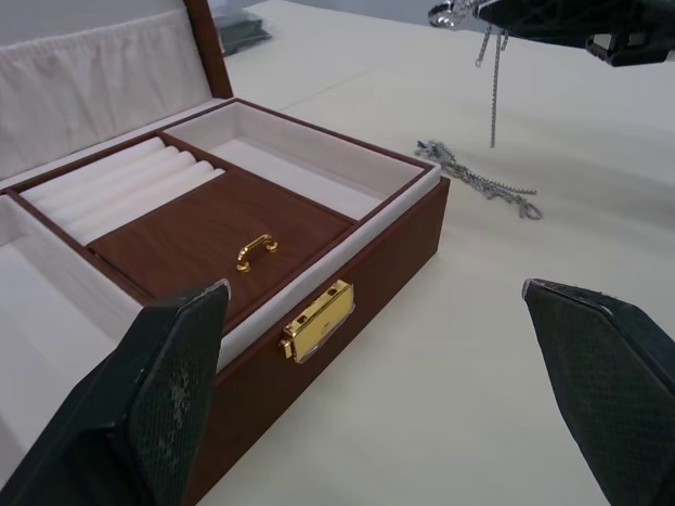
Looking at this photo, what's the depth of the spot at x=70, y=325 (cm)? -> 16.4 centimeters
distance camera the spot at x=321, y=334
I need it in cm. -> 16.3 centimeters
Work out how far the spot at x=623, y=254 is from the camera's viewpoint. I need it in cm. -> 25.0 centimeters
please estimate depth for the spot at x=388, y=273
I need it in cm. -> 20.6 centimeters
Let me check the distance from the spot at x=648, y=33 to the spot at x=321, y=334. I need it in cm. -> 22.6 centimeters
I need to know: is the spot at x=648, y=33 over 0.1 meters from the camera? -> yep
